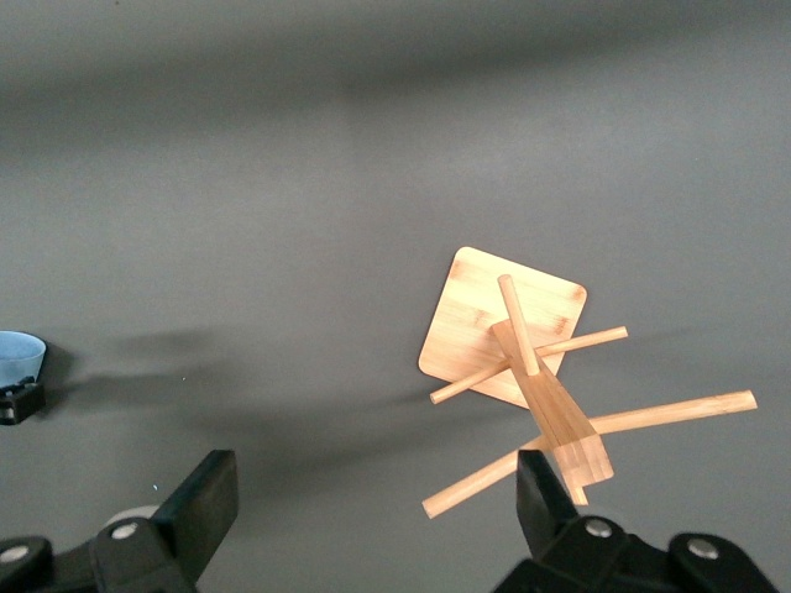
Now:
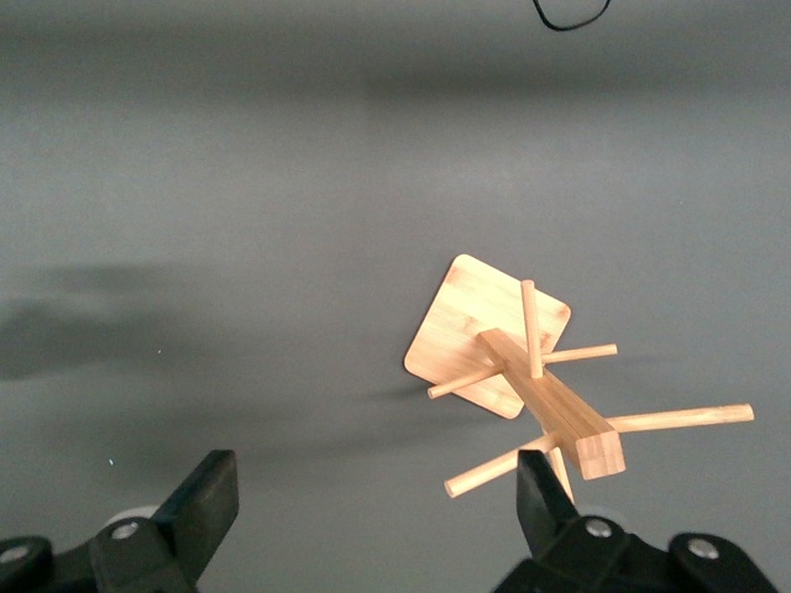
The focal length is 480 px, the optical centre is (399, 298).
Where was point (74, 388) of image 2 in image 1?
[113, 420]
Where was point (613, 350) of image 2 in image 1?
[624, 333]
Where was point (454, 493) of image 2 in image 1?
[432, 514]
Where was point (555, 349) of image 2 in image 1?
[573, 333]
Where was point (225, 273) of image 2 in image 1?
[233, 295]
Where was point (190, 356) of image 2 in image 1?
[212, 379]
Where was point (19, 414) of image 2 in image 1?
[69, 449]
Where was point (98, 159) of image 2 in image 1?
[102, 202]
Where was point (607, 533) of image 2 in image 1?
on the gripper
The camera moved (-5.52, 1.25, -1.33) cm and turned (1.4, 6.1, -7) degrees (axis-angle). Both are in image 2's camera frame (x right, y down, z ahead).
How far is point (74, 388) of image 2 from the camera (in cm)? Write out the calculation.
In image 1: (113, 420)
Lens distortion: small
Without the rotation = (113, 420) rotated by (-1.4, -6.1, 7) degrees = (22, 400)
Shift in x = 22 - 74 = -52 px
Pixels from centre = 22 - 399 = -377 px
Depth = (focal length * move right - pixels from centre * move ahead) / shift = (480 * (-5.52) - (-377) * (-1.33)) / (-52) = (-2649.6 - 501.41) / (-52) = -3151.01 / (-52) = 60.6 cm
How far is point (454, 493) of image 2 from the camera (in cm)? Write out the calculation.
In image 1: (432, 514)
Lens distortion: small
Without the rotation = (432, 514) rotated by (-1.4, -6.1, 7) degrees = (353, 528)
Shift in x = 353 - 454 = -101 px
Pixels from centre = 353 - 399 = -46 px
Depth = (focal length * move right - pixels from centre * move ahead) / shift = (480 * (-5.52) - (-46) * (-1.33)) / (-101) = (-2649.6 - 61.18) / (-101) = -2710.78 / (-101) = 26.8 cm
